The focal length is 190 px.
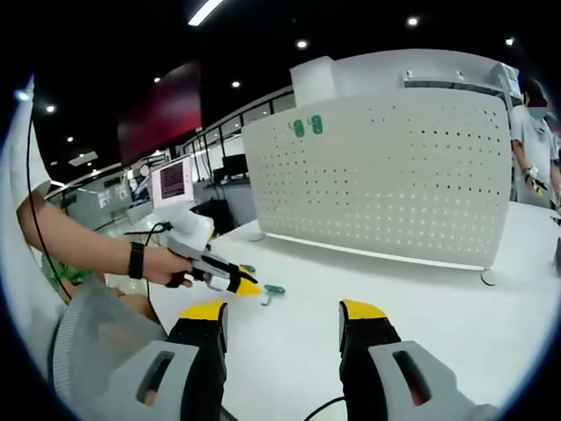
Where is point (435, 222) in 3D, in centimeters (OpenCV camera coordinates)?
(31.1, 1.1, 28.6)

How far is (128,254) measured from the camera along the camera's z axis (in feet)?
0.670

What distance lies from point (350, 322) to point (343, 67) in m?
3.218

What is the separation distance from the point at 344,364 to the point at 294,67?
11.111 feet

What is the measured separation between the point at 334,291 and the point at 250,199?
2136 mm

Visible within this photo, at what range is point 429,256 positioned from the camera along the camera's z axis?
1.020 feet

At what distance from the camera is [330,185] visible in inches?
16.58

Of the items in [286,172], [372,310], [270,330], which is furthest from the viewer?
[286,172]

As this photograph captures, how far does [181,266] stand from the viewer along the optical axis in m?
0.258

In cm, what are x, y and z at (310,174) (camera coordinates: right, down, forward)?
(6.7, -10.6, 44.4)

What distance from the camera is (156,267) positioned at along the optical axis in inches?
9.37

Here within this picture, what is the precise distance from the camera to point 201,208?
2635 millimetres

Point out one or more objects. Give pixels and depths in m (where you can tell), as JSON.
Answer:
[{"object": "green hook", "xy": [273, 291], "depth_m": 0.353}, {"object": "person", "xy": [531, 132]}, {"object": "pegboard", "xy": [394, 194], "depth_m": 0.330}]

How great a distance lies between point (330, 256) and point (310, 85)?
283.6 cm

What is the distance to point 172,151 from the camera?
2.596 feet

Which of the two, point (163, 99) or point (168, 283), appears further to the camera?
point (163, 99)

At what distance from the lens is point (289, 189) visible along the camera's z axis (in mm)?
501

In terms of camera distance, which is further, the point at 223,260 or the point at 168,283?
the point at 223,260
